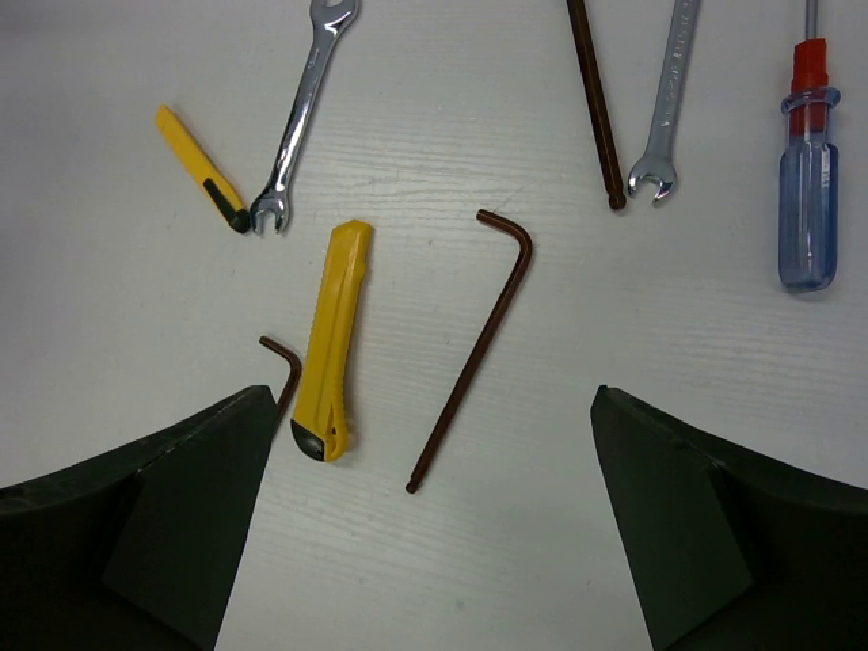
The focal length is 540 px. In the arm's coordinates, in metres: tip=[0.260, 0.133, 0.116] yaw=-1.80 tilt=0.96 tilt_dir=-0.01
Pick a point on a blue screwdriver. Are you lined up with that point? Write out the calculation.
Blue screwdriver: pixel (807, 168)
Going straight down, the gripper lands at: (505, 383)
Error right in the picture ~ 0.127 m
Error up in the picture ~ 0.087 m
Picture right, in the arm's axes = (cos(yaw), sin(yaw)) = (cos(-1.80), sin(-1.80)) = (-0.227, -0.974)
Picture up, in the arm's axes = (-sin(yaw), cos(yaw)) = (0.974, -0.227)
Move = error right * picture right + error up * picture up = 0.127 * (-0.227, -0.974) + 0.087 * (0.974, -0.227) = (0.056, -0.143) m
Target = tip + move = (0.260, 0.133) + (0.056, -0.143) = (0.316, -0.010) m
Length of the move = sqrt(0.056**2 + (-0.143)**2) = 0.154 m
Lined up (within 0.02 m)? 0.154 >= 0.02, so no
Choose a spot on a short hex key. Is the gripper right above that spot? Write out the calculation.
Short hex key: pixel (292, 383)
Going straight down, the gripper lands at: (505, 383)
Error right in the picture ~ -0.118 m
Error up in the picture ~ -0.001 m
Picture right, in the arm's axes = (cos(yaw), sin(yaw)) = (cos(-1.80), sin(-1.80)) = (-0.227, -0.974)
Picture up, in the arm's axes = (-sin(yaw), cos(yaw)) = (0.974, -0.227)
Move = error right * picture right + error up * picture up = -0.118 * (-0.227, -0.974) + (-0.001) * (0.974, -0.227) = (0.026, 0.115) m
Target = tip + move = (0.260, 0.133) + (0.026, 0.115) = (0.286, 0.248) m
Length of the move = sqrt(0.026**2 + 0.115**2) = 0.118 m
Lined up (within 0.02 m)? 0.118 >= 0.02, so no
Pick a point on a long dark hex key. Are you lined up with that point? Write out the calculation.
Long dark hex key: pixel (596, 95)
Going straight down, the gripper lands at: (505, 383)
Error right in the picture ~ 0.046 m
Error up in the picture ~ 0.133 m
Picture right, in the arm's axes = (cos(yaw), sin(yaw)) = (cos(-1.80), sin(-1.80)) = (-0.227, -0.974)
Picture up, in the arm's axes = (-sin(yaw), cos(yaw)) = (0.974, -0.227)
Move = error right * picture right + error up * picture up = 0.046 * (-0.227, -0.974) + 0.133 * (0.974, -0.227) = (0.119, -0.075) m
Target = tip + move = (0.260, 0.133) + (0.119, -0.075) = (0.379, 0.058) m
Length of the move = sqrt(0.119**2 + (-0.075)**2) = 0.141 m
Lined up (within 0.02 m)? 0.141 >= 0.02, so no
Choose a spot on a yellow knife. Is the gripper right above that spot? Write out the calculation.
Yellow knife: pixel (328, 341)
Going straight down, the gripper lands at: (505, 383)
Error right in the picture ~ -0.089 m
Error up in the picture ~ 0.021 m
Picture right, in the arm's axes = (cos(yaw), sin(yaw)) = (cos(-1.80), sin(-1.80)) = (-0.227, -0.974)
Picture up, in the arm's axes = (-sin(yaw), cos(yaw)) = (0.974, -0.227)
Move = error right * picture right + error up * picture up = -0.089 * (-0.227, -0.974) + 0.021 * (0.974, -0.227) = (0.041, 0.082) m
Target = tip + move = (0.260, 0.133) + (0.041, 0.082) = (0.301, 0.215) m
Length of the move = sqrt(0.041**2 + 0.082**2) = 0.092 m
Lined up (within 0.02 m)? 0.092 >= 0.02, so no
